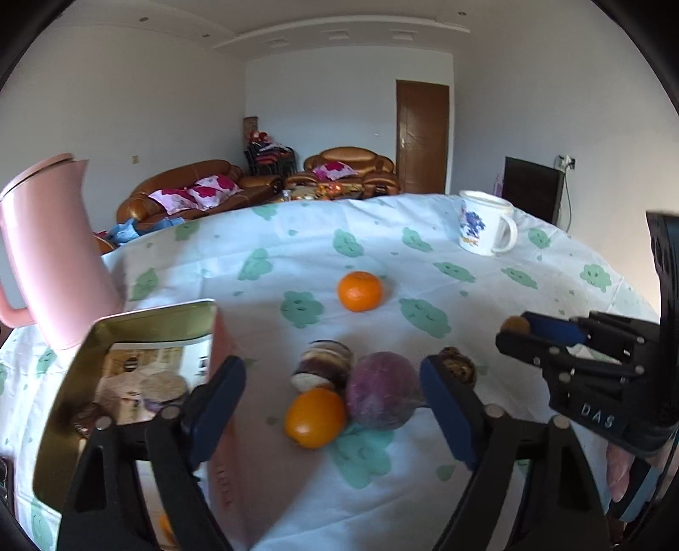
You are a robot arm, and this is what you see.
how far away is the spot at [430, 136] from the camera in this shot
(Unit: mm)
3492 millimeters
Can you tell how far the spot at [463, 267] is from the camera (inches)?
13.8 inches
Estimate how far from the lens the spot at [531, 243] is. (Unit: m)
0.383 meters
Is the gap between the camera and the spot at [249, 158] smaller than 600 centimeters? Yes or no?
Yes
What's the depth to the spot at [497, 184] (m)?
1.829 meters
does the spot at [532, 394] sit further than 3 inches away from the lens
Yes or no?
Yes
